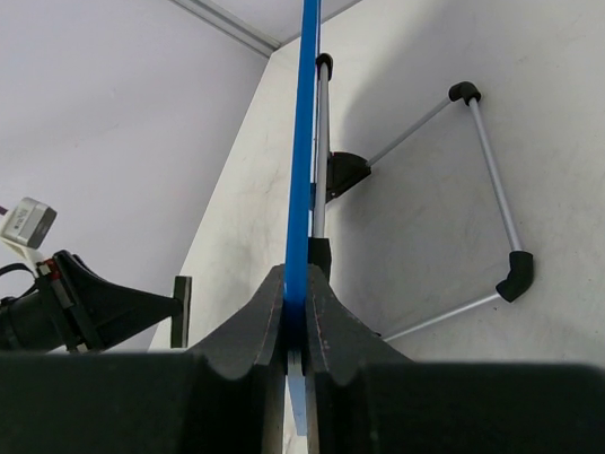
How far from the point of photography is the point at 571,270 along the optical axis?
19.9 centimetres

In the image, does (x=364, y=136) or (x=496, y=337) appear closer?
(x=496, y=337)

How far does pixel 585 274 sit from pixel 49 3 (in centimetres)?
81.5

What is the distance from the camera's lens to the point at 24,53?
68.4cm

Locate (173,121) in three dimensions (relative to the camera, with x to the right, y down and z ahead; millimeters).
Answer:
(-235, -191, 794)

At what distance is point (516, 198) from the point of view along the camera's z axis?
238 mm

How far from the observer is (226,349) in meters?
0.079

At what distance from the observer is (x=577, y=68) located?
23.5 centimetres

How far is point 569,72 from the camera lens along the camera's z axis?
238 millimetres

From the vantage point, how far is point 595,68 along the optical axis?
0.740 ft

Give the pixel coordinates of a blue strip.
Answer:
[304, 153]

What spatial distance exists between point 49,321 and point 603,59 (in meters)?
0.436

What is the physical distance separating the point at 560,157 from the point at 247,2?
0.614m

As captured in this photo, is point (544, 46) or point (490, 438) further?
point (544, 46)

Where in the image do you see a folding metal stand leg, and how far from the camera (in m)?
[494, 181], 0.253 m

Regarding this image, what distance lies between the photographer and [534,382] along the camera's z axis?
3.2cm

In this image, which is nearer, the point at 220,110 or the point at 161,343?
the point at 161,343

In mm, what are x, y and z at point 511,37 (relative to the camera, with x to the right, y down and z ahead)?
(137, -123, 286)

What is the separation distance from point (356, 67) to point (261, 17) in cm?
33.4
